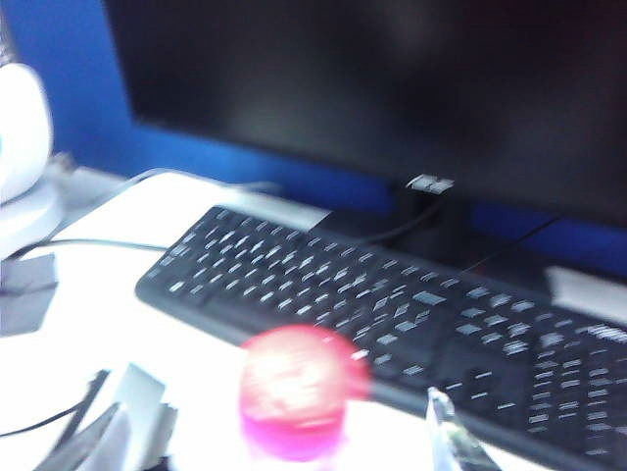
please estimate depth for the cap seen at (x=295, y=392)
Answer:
108 millimeters.
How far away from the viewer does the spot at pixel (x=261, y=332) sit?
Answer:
390 millimeters.
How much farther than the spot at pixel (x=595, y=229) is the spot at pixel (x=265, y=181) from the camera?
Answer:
131 millimeters.
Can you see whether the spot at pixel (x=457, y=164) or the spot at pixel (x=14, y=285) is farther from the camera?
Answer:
The spot at pixel (x=14, y=285).
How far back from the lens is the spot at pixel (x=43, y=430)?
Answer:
329 millimeters.
